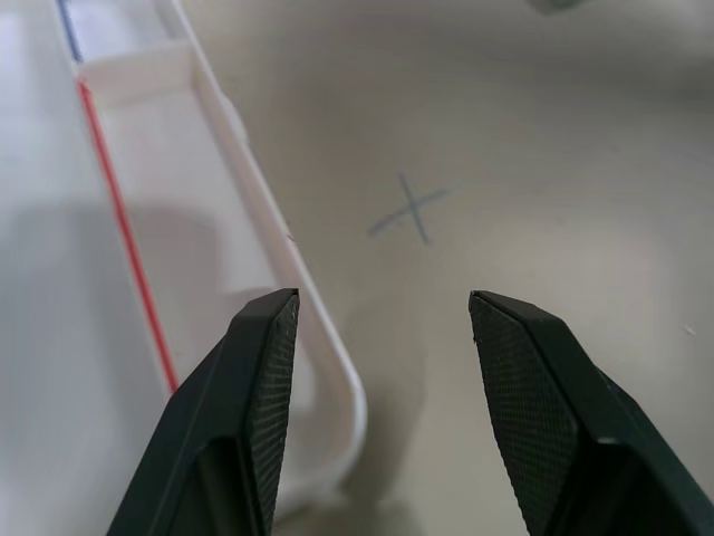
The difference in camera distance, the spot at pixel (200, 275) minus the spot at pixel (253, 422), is 6.4 centimetres.
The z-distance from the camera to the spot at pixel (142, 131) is 14.8 centimetres.
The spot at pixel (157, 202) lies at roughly 13.5 centimetres from the camera.
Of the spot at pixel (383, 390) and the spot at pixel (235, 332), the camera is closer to the spot at pixel (235, 332).
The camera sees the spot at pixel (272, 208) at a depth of 13.0 centimetres.
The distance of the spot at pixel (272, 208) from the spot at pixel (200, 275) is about 2.8 centimetres.
